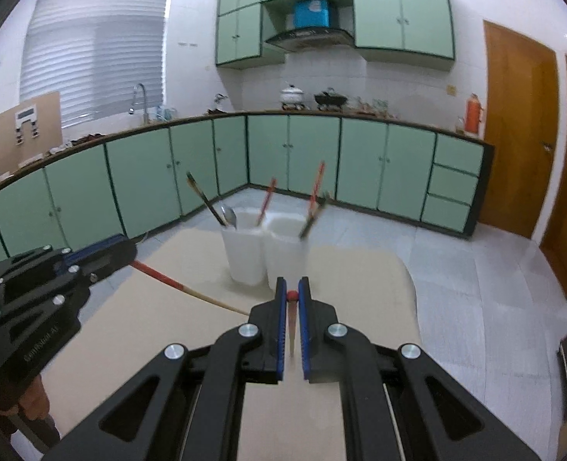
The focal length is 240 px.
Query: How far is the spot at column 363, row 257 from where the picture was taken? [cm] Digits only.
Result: 50.5
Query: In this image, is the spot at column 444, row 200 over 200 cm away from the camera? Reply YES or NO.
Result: NO.
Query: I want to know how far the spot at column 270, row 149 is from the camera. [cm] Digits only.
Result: 209.0
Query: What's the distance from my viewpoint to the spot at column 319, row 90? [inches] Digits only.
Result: 81.9
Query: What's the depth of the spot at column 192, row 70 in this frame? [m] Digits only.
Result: 1.880
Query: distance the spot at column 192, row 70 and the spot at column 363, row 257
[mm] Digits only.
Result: 2444
